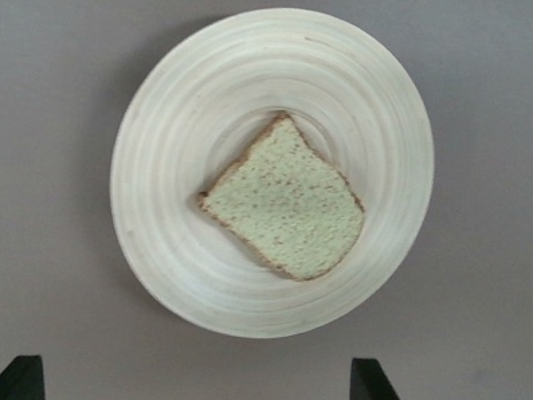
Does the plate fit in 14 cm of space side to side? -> no
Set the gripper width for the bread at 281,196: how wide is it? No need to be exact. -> approximately 14 cm
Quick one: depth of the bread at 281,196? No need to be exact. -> approximately 49 cm
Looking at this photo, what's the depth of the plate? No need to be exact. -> approximately 46 cm
